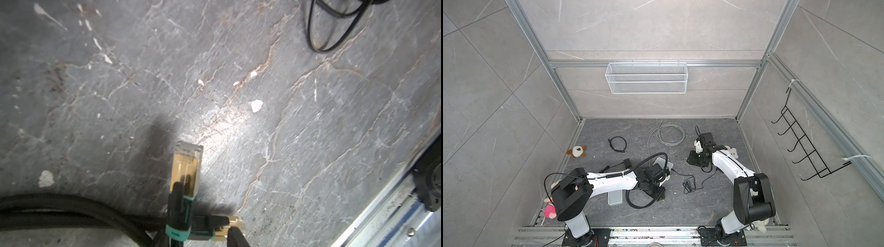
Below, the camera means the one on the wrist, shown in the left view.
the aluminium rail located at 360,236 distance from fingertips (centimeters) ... 19
